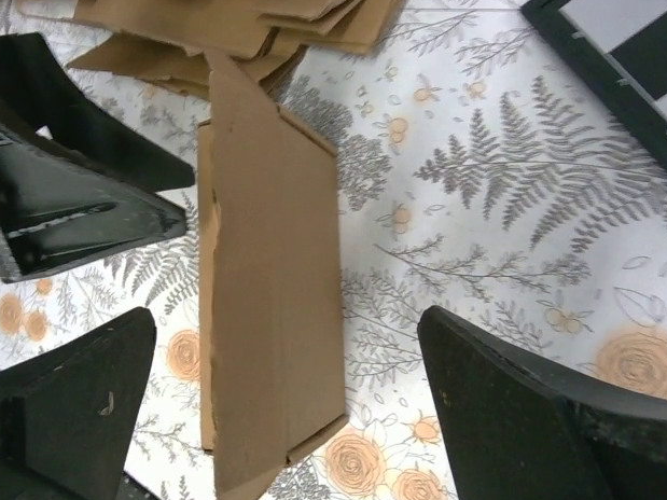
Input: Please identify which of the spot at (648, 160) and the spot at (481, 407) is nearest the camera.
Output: spot at (481, 407)
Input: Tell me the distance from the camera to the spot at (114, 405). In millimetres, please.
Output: 110
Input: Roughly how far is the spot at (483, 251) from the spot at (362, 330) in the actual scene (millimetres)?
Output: 90
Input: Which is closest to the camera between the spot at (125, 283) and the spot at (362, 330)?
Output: spot at (362, 330)
